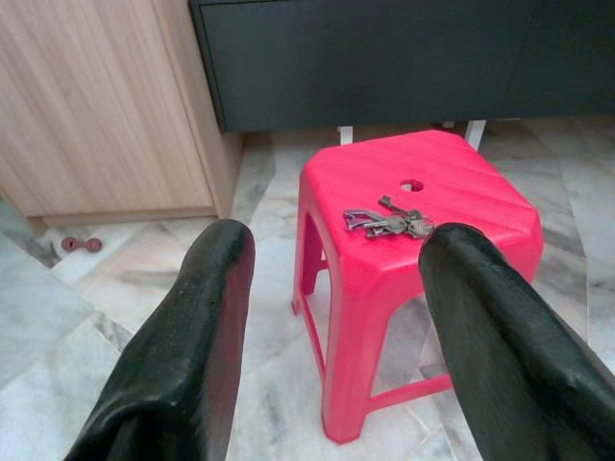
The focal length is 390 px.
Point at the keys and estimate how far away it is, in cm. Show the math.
Position in the image: (388, 222)
Edges: (344, 216), (427, 218)
Size in pixels = √((427 - 344)² + (218 - 216)²) = 83 px
Actual size ≈ 10.0 cm
Depth = focal length × actual size / size in pixels = 390 × 10.0 / 83 = 47.0 cm
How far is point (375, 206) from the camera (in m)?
0.503
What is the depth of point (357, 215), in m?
0.484
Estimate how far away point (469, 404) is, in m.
0.079
